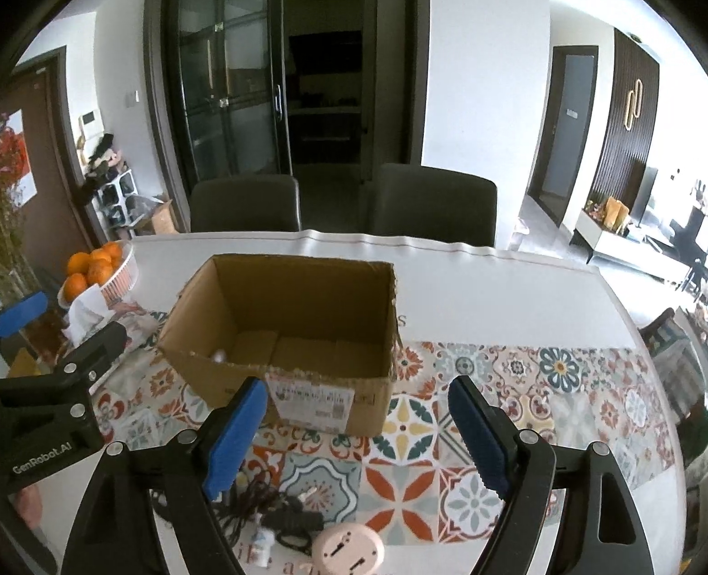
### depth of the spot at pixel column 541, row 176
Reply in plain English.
The range from the camera to the spot at pixel column 541, row 176 is 2803 mm.

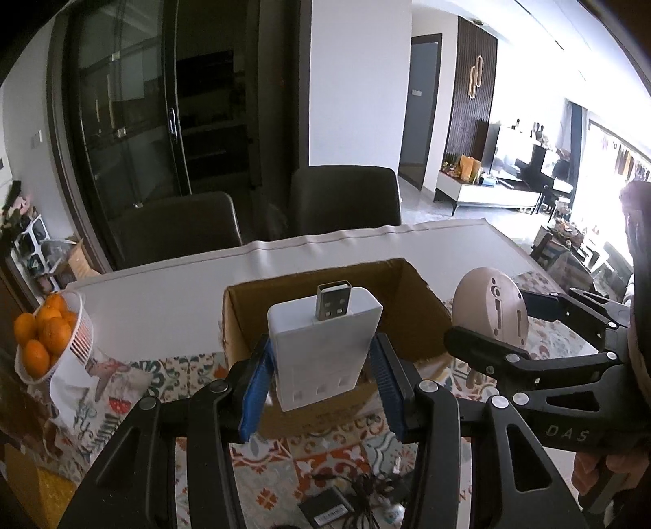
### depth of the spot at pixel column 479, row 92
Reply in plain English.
The range from the camera to the spot at pixel column 479, row 92 is 1801 mm.

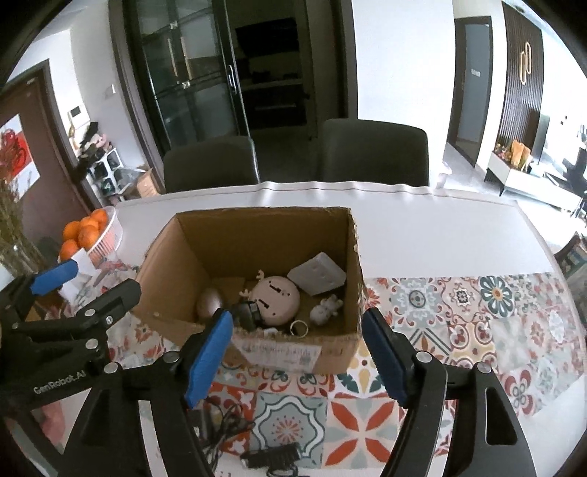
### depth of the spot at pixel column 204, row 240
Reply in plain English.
The range from the camera to the spot at pixel column 204, row 240 is 304 mm.

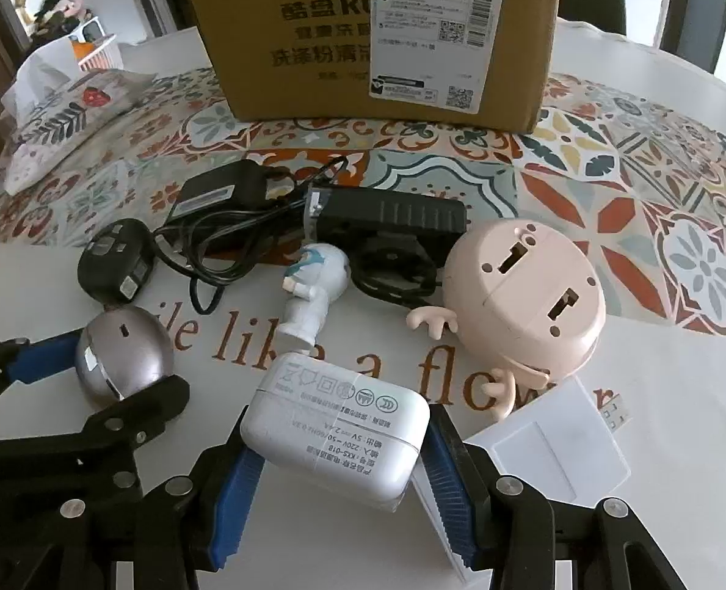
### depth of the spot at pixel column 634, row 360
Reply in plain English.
The range from the camera to the spot at pixel column 634, row 360 is 143 mm.

